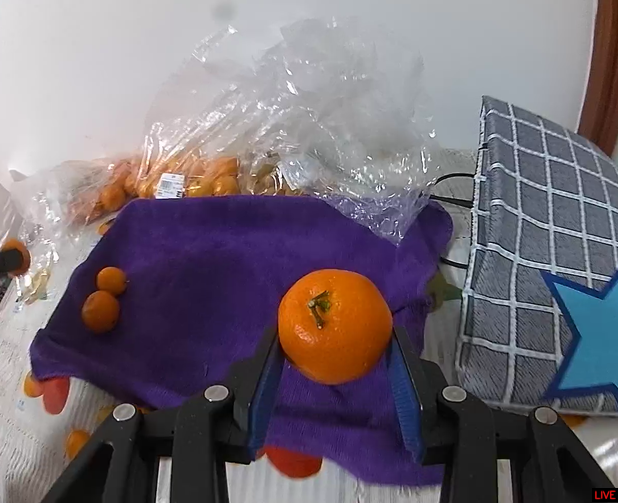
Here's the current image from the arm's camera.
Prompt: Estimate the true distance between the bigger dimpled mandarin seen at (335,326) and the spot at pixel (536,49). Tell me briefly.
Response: Close to 48.8 centimeters.

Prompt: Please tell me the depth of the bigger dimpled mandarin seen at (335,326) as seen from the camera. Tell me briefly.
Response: Roughly 9.8 centimeters.

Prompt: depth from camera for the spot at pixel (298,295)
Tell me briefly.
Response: Roughly 10.8 centimeters from the viewpoint.

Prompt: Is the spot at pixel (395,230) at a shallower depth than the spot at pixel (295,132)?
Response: Yes.

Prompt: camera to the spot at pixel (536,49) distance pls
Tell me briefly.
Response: About 29.3 centimeters from the camera.

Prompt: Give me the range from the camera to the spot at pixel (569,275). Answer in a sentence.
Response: I'd say 20.0 centimeters.

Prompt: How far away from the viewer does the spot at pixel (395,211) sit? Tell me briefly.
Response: Around 24.9 centimeters.

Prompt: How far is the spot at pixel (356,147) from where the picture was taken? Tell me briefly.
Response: 28.1 centimeters or so.

